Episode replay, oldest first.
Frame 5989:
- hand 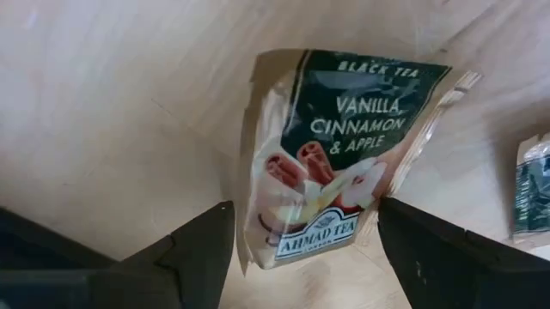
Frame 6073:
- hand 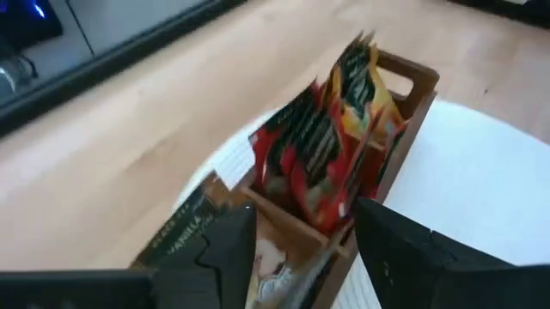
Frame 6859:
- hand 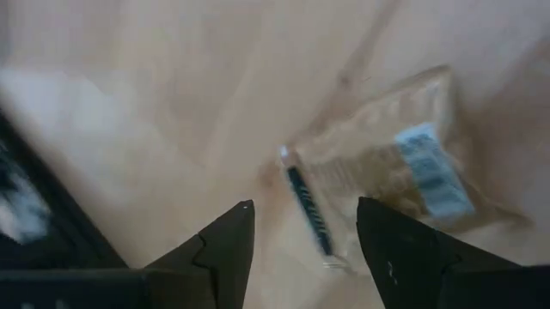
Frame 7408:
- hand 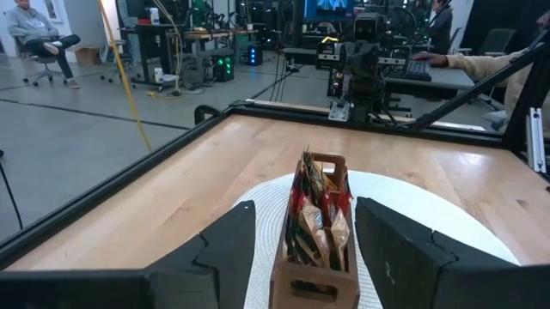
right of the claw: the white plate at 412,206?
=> yes
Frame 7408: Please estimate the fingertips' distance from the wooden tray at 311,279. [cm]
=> 15
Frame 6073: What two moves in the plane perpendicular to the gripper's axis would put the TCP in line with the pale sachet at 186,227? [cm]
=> 5 left and 2 down
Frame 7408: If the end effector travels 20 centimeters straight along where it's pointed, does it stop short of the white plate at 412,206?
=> yes
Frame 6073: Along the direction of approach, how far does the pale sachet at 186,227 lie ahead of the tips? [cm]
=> 1
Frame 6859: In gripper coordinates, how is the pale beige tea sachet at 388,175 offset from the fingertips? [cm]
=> 3 right, 1 up and 0 forward
